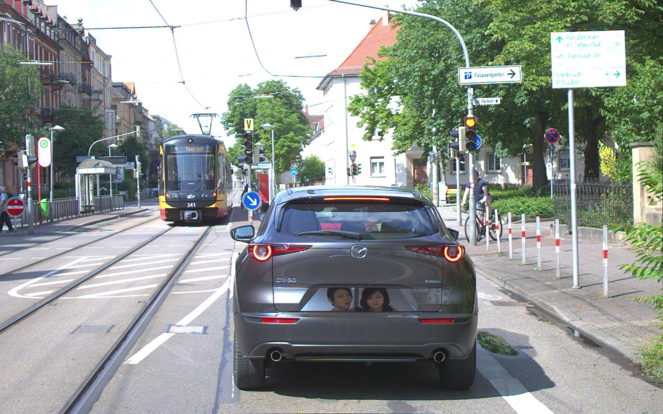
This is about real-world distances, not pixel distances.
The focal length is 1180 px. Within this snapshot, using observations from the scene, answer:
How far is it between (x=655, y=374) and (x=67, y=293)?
9430 millimetres

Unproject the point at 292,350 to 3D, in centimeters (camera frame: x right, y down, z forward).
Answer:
(-25, 101, 813)

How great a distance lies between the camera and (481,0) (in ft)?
148

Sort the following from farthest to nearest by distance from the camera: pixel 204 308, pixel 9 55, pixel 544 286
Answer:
1. pixel 9 55
2. pixel 544 286
3. pixel 204 308

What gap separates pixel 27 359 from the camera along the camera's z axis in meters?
10.4

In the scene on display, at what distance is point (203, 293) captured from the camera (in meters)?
16.6

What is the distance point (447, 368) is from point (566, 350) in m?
3.10

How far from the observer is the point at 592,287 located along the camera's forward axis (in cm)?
1641

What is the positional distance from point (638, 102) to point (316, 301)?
1694cm

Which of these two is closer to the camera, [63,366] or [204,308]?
[63,366]

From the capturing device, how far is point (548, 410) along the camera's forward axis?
8.23m

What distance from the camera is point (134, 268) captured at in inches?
865

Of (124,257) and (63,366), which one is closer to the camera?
(63,366)

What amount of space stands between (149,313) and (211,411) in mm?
6213

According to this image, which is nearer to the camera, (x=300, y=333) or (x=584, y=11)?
(x=300, y=333)

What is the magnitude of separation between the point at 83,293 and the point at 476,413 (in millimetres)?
9953

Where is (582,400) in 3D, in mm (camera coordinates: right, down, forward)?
(1870, 1451, 8757)

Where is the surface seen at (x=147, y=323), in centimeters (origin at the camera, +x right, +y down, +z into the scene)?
(-199, 132, 1297)

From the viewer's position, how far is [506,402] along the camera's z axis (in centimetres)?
857

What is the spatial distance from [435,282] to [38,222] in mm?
38935

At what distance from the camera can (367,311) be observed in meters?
8.19

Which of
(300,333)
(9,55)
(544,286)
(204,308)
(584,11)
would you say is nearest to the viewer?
(300,333)

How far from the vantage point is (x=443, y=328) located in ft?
26.7
